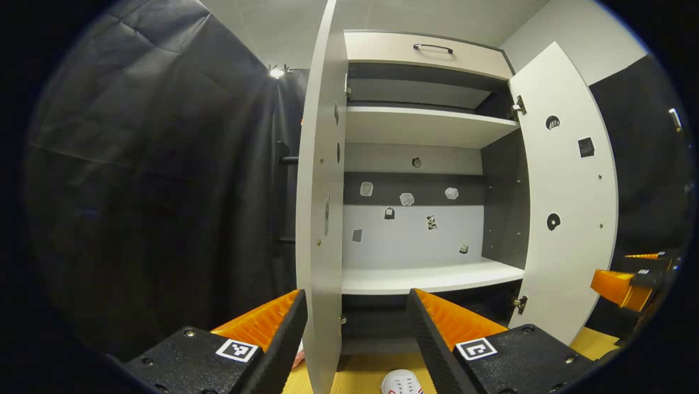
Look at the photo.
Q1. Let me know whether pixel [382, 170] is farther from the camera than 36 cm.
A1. Yes

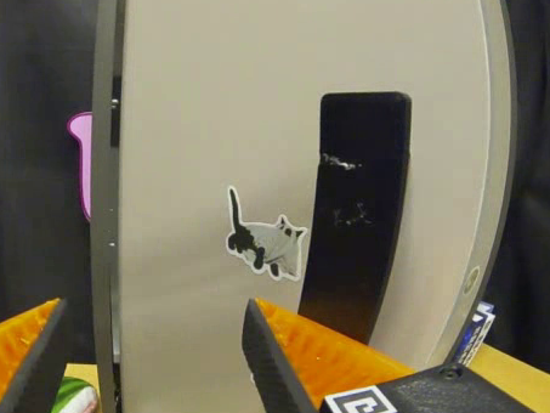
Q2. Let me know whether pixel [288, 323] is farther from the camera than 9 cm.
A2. Yes

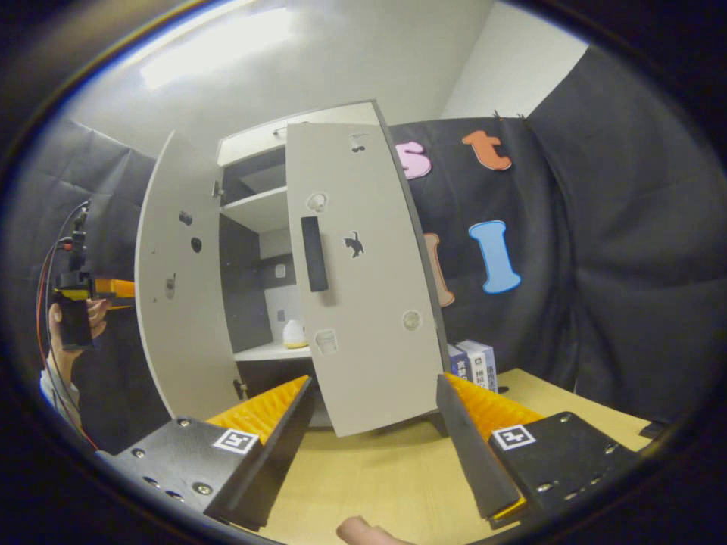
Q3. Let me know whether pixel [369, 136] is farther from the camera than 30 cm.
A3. Yes

